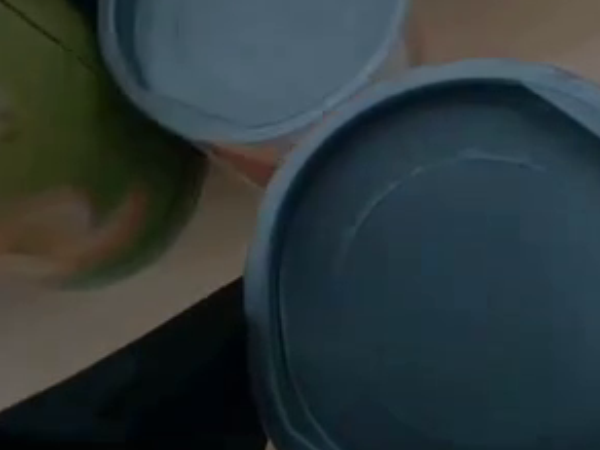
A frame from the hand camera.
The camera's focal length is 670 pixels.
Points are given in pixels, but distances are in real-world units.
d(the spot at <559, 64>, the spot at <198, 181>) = 10.7cm.
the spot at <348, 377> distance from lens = 9.6cm.
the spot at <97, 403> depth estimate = 6.7cm.
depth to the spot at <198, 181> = 19.5cm.
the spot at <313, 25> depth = 14.0cm.
